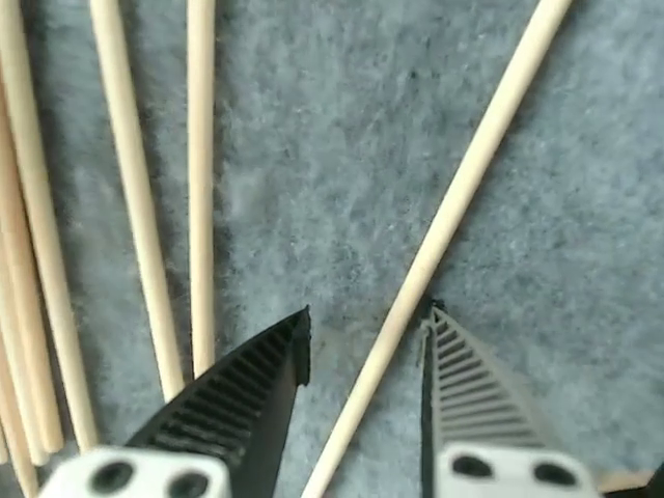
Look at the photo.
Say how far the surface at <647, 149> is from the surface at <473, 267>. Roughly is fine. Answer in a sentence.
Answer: I'd say 45 millimeters.
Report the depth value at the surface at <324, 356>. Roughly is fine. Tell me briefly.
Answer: 128 millimeters, roughly.
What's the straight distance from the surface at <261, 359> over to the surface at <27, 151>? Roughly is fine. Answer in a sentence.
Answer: My estimate is 74 millimeters.
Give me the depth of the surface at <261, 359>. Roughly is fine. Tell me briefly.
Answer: 105 millimeters, roughly.
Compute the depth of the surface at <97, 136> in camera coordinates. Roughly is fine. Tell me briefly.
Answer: Close to 114 millimeters.
